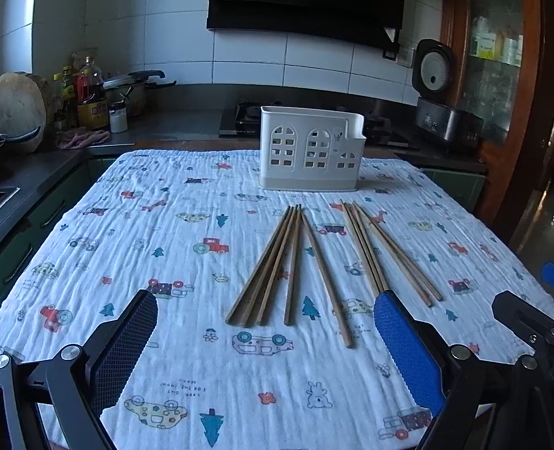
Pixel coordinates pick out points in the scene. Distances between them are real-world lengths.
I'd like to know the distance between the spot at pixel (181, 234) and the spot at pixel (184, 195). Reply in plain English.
Straight-line distance, the spot at pixel (181, 234) to the spot at pixel (184, 195): 12.3 cm.
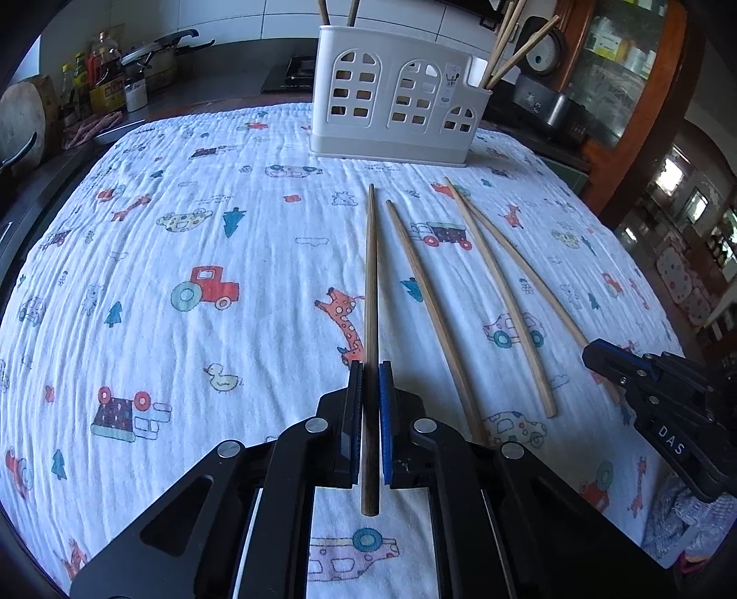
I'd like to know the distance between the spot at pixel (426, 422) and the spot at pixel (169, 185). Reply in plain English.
Straight-line distance, the spot at pixel (426, 422) to the spot at pixel (169, 185): 29.2 cm.
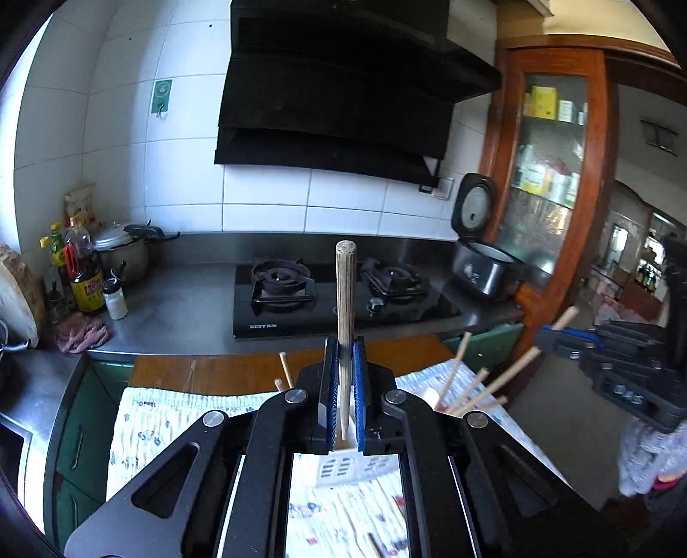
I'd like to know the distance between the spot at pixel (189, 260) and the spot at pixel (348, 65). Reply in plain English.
Straight-line distance, the spot at pixel (189, 260) to the spot at pixel (348, 65): 93.9 cm.
